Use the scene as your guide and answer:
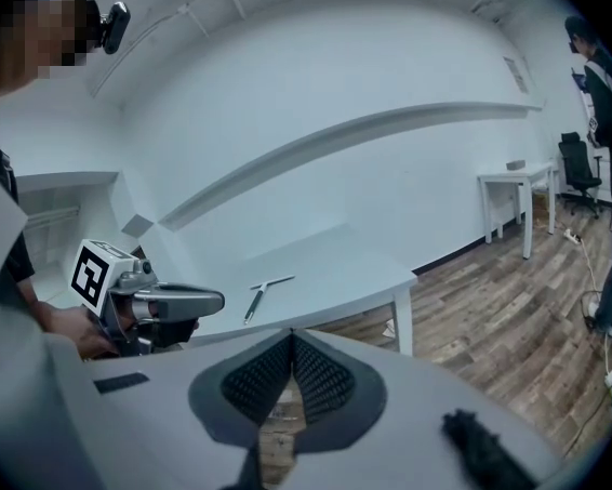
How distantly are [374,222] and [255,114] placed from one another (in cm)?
130.8

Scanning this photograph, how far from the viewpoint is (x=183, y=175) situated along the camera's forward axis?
45.34 inches

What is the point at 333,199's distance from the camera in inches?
52.08

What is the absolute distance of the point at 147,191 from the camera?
118.9 cm

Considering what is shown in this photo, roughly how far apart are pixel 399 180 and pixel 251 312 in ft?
4.81

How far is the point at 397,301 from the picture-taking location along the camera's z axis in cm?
44.8

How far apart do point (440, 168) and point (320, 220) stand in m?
1.24

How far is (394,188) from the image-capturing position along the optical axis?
4.211 ft

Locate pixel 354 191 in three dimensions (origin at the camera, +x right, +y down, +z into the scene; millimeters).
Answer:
(399, -438, 1301)

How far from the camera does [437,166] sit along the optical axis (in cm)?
120.6

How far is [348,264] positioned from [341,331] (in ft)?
2.92

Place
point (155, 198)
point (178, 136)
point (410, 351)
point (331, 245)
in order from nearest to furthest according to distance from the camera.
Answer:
1. point (410, 351)
2. point (331, 245)
3. point (178, 136)
4. point (155, 198)

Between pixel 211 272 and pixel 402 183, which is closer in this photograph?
pixel 402 183

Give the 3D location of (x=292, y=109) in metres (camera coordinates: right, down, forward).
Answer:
(-0.088, -1.015, 1.028)

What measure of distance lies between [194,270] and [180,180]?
0.95 metres

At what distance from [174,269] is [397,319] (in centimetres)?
184.5

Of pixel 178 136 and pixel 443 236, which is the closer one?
pixel 178 136

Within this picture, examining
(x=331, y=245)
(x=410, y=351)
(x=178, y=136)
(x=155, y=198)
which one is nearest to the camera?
(x=410, y=351)

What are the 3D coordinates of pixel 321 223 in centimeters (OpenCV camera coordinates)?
(13.4, -18.3, 137.9)

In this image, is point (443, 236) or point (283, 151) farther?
point (443, 236)

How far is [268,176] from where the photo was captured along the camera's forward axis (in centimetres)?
128.1

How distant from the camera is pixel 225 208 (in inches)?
53.43

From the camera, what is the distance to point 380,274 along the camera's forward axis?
0.49 meters
